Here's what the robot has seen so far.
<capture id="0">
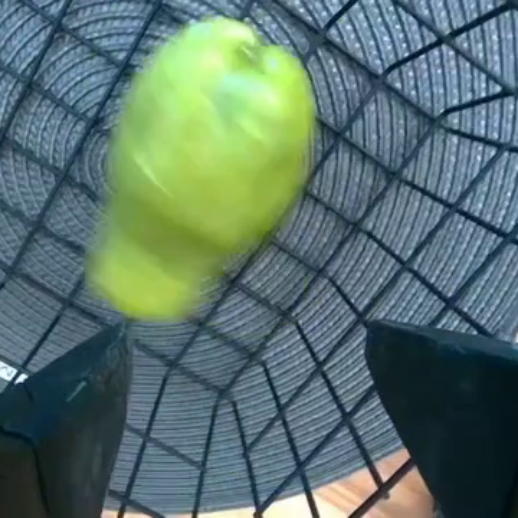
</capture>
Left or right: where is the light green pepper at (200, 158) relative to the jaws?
left
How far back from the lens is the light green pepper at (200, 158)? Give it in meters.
approximately 0.140 m
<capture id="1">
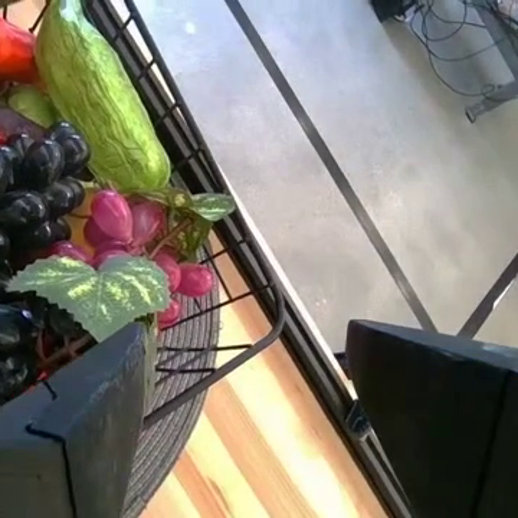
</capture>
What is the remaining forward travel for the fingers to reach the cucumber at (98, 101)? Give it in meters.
approximately 0.162 m
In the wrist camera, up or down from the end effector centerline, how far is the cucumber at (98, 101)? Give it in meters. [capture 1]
0.048 m up
